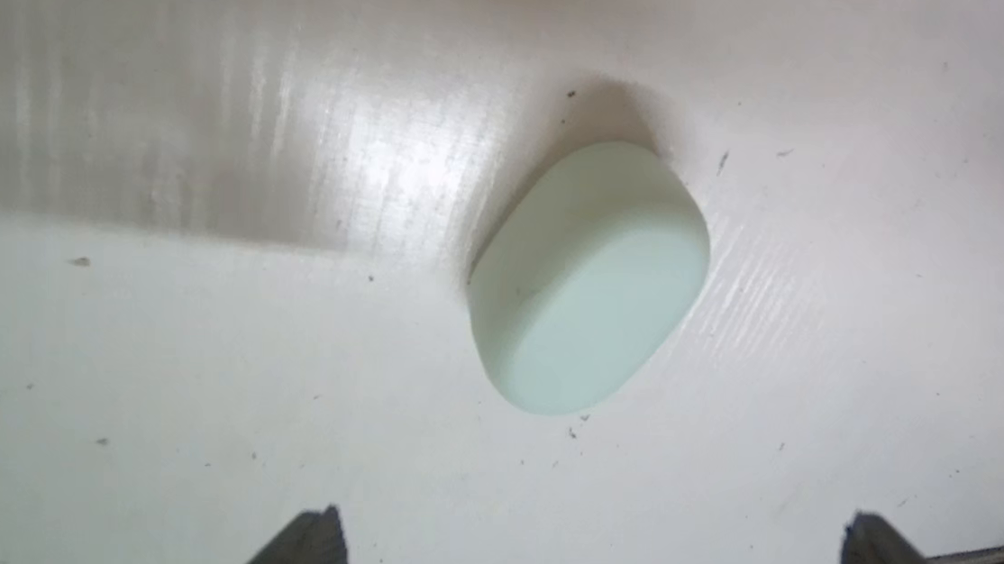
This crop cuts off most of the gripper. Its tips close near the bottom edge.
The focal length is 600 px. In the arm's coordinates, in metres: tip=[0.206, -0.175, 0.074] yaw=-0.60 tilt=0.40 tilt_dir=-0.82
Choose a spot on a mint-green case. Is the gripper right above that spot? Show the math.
Mint-green case: pixel (591, 280)
Going straight down, the gripper lands at: (522, 371)
Gap right in the picture ≈ 0.015 m
Gap up in the picture ≈ 0.019 m
Picture right, in the arm's axes = (cos(yaw), sin(yaw)) = (cos(-0.60), sin(-0.60)) = (0.825, -0.565)
Picture up, in the arm's axes = (-sin(yaw), cos(yaw)) = (0.565, 0.825)
Move = gap right * picture right + gap up * picture up = 0.015 * (0.825, -0.565) + 0.019 * (0.565, 0.825) = (0.023, 0.007) m
Target = tip + move = (0.206, -0.175) + (0.023, 0.007) = (0.229, -0.168) m
Length of the move = sqrt(0.023^2 + 0.007^2) = 0.024 m
Lined up (within 0.02 m)? 0.024 >= 0.02, so no
